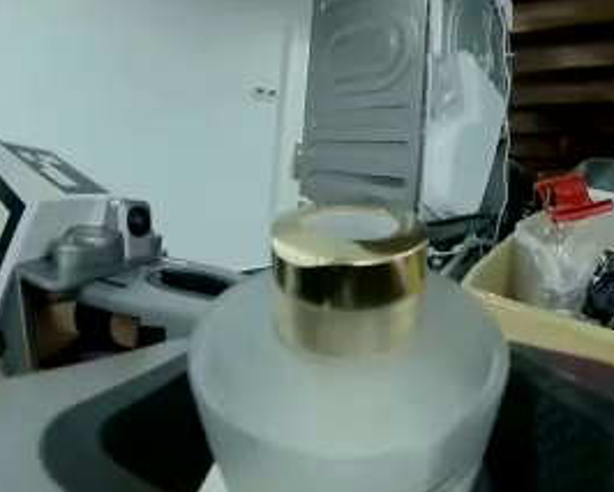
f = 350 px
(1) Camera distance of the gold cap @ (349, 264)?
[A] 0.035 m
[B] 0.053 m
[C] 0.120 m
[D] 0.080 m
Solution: [B]
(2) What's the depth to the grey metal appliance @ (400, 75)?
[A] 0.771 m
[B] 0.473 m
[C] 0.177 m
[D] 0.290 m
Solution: [A]
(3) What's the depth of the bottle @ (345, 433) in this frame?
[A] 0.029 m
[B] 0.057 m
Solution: [B]
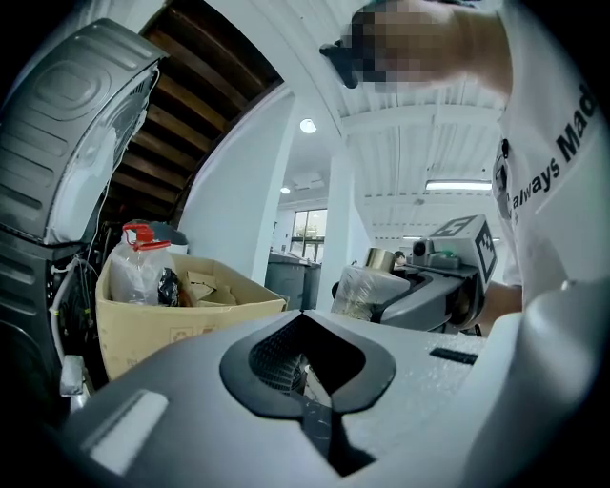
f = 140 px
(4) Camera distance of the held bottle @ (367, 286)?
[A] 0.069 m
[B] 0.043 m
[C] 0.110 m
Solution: [C]
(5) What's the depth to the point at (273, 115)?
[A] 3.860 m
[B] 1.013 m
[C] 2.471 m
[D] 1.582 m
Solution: [B]
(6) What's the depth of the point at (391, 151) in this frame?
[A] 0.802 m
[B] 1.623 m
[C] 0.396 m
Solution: [B]
